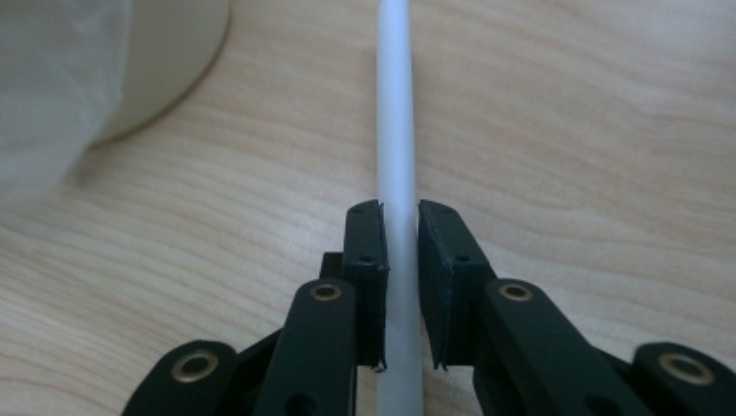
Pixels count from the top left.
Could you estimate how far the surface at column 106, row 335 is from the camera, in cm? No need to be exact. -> 12 centimetres
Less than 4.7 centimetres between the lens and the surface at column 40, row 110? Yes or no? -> no
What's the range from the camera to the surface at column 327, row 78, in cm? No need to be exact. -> 15 centimetres
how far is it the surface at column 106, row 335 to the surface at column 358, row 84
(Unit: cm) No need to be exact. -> 13 centimetres
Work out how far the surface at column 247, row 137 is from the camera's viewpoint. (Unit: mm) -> 146 millimetres
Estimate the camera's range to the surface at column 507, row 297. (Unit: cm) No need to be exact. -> 7 centimetres
